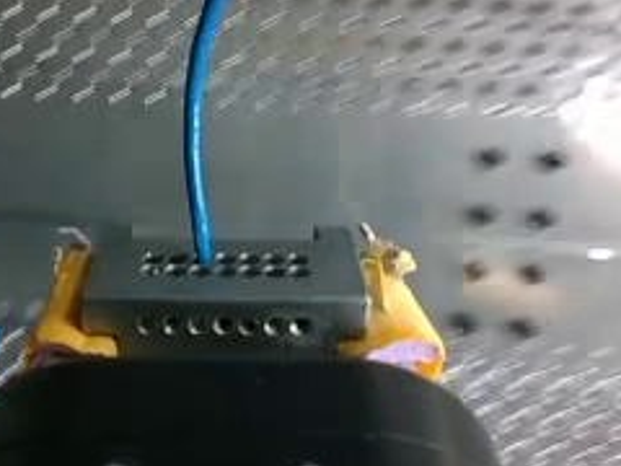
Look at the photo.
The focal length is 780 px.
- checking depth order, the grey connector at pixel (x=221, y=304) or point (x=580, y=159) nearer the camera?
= grey connector at pixel (x=221, y=304)
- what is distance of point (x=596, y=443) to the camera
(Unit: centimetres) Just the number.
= 46.1
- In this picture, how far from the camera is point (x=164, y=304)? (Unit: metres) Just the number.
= 0.115
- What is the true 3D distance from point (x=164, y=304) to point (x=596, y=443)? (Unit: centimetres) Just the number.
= 40.7
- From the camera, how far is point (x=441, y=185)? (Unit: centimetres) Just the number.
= 43.3
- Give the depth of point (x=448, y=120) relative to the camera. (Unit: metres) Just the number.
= 0.426
